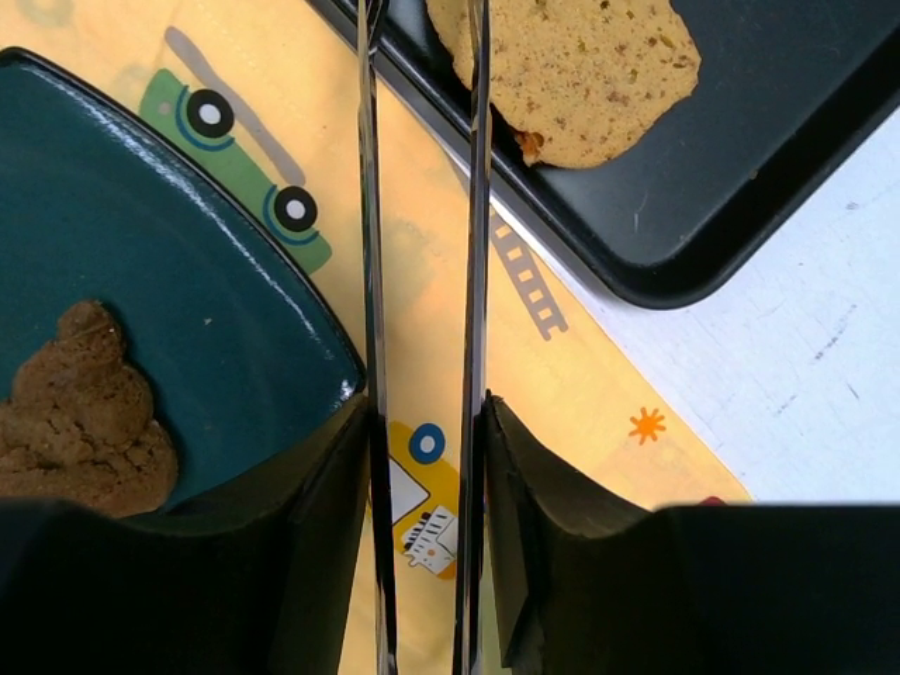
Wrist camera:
If the flat golden-tan slice at x=577, y=63 rolls and bumps the dark brown croissant-shaped roll at x=78, y=422, does the dark brown croissant-shaped roll at x=78, y=422 get pushed right or left as the camera sees it? left
Which vertical edge of the picture, right or left, is furthest from the dark brown croissant-shaped roll at x=78, y=422? right
If the image is revealed gradually from the bottom up, which of the flat golden-tan slice at x=577, y=63 or the dark brown croissant-shaped roll at x=78, y=422 appears first? the dark brown croissant-shaped roll
